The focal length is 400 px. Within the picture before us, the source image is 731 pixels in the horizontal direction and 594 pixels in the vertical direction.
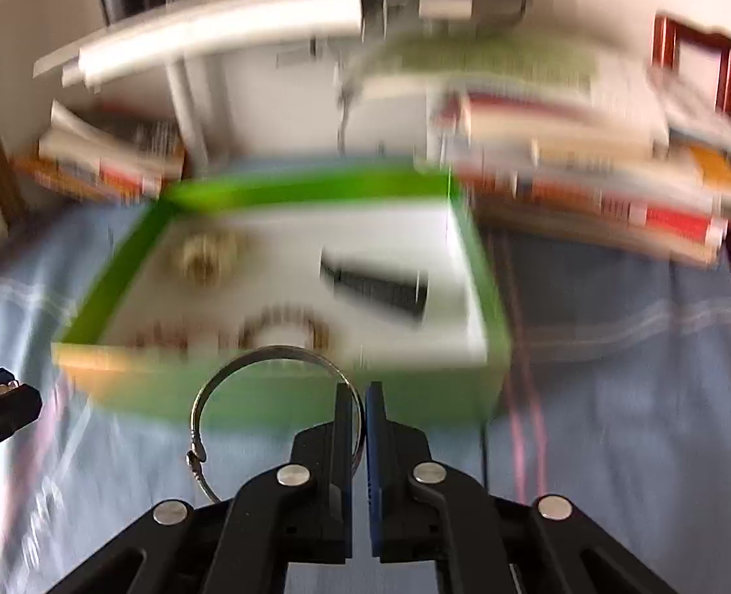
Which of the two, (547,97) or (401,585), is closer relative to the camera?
(401,585)

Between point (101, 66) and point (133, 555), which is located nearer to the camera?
point (133, 555)

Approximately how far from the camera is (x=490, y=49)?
30.7 centimetres

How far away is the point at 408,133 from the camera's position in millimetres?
556

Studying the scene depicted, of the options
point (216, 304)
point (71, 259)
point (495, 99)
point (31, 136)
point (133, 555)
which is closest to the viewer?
point (133, 555)

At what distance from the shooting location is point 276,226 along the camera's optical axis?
0.37 m

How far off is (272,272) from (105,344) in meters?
0.16

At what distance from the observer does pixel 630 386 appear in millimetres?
232

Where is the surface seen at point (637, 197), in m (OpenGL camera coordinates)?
(0.244, 0.088, -0.293)

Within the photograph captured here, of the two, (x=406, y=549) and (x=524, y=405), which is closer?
(x=406, y=549)

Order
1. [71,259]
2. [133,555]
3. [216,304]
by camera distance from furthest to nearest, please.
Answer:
[71,259] → [216,304] → [133,555]

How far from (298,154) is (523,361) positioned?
47.5 cm

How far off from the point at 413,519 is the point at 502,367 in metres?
0.13

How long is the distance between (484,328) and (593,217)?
204mm

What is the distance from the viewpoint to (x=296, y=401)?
0.21 m

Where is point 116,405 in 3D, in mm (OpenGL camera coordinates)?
(-172, -75, -233)

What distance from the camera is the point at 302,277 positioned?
0.35 meters

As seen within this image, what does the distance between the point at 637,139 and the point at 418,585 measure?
356 mm

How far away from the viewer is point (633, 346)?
25.3 cm

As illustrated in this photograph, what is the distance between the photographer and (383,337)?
0.953 ft

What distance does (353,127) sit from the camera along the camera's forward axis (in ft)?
1.83

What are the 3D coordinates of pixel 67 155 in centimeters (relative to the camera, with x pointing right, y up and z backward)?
(-39.6, 18.8, -40.4)

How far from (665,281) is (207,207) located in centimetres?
43.3
